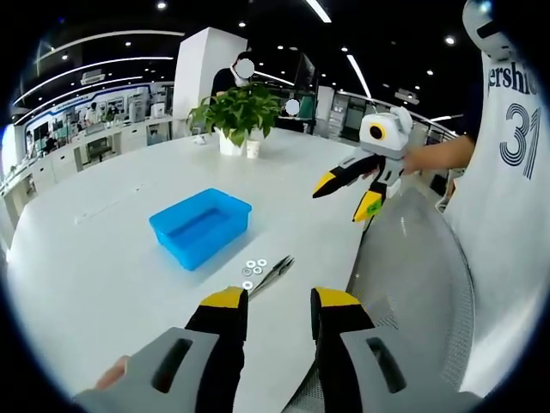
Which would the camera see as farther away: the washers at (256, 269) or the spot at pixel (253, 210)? My answer is the spot at pixel (253, 210).
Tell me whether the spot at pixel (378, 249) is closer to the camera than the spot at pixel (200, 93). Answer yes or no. yes
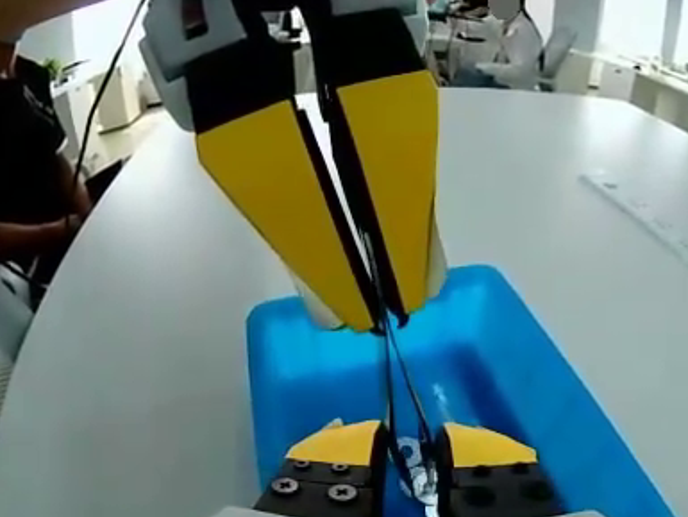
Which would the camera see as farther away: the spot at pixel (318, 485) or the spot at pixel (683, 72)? My answer is the spot at pixel (683, 72).
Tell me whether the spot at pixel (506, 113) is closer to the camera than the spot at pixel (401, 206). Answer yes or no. no
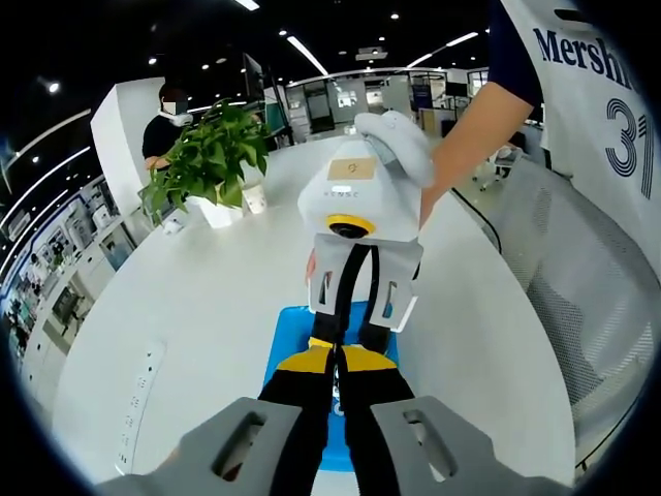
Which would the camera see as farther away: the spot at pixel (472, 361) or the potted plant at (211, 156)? My answer is the potted plant at (211, 156).
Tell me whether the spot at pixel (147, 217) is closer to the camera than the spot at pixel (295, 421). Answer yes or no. no
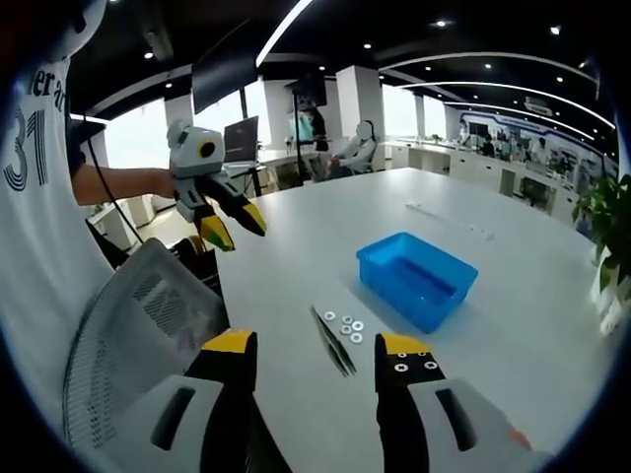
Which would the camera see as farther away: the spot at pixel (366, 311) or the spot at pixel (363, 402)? My answer is the spot at pixel (366, 311).
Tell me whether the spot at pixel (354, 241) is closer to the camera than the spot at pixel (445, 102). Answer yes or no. yes
